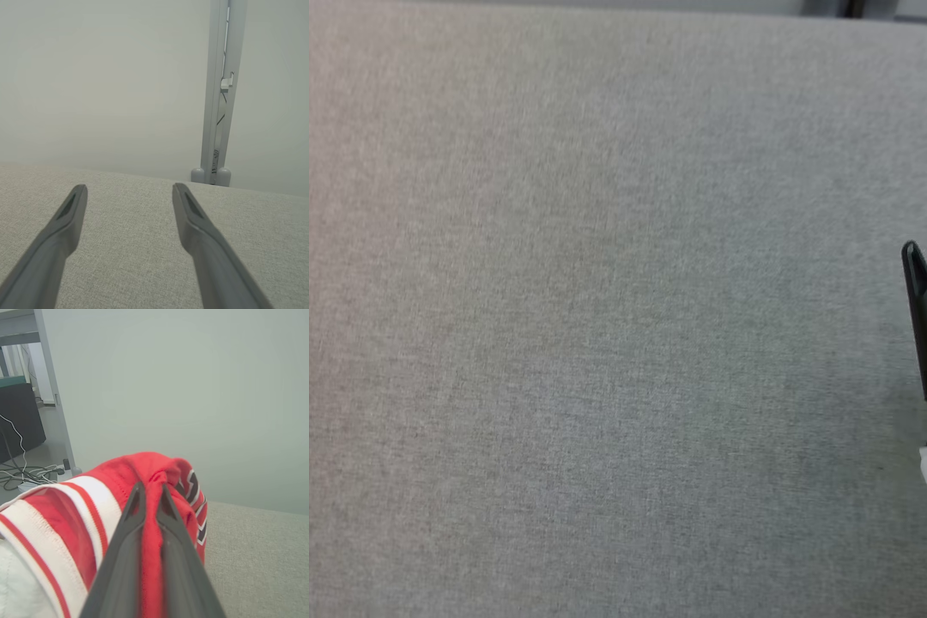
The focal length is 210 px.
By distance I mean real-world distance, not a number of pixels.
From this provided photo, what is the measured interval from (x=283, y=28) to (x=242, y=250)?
18.48 inches

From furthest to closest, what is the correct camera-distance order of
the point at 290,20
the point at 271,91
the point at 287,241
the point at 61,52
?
the point at 61,52
the point at 271,91
the point at 290,20
the point at 287,241

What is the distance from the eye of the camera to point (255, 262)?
8.57 inches

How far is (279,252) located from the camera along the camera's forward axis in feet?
0.753

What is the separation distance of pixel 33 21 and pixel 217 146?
639mm

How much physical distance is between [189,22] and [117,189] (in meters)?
0.413

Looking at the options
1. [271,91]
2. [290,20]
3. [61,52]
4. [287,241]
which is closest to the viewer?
[287,241]

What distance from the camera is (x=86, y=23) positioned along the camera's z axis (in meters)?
0.562

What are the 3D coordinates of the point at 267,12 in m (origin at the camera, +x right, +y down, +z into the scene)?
(0.228, -0.289, 0.476)

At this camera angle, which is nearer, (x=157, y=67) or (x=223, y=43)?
(x=223, y=43)

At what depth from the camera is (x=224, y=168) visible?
0.656 m

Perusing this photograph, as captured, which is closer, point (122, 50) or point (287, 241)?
point (287, 241)

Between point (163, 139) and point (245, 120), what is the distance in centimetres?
22.3

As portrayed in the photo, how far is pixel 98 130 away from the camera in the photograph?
0.696 m

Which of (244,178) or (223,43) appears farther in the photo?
(244,178)

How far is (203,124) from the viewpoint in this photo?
60.6cm

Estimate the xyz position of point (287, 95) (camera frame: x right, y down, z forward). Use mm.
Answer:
(301, -132, 531)

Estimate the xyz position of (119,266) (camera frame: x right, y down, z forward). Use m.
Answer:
(-0.036, 0.116, 0.209)

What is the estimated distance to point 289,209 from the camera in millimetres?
310

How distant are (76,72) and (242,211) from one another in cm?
58.0

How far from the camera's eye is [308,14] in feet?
1.507

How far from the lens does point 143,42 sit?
552 millimetres

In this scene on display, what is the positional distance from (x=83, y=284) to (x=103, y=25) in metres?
0.590
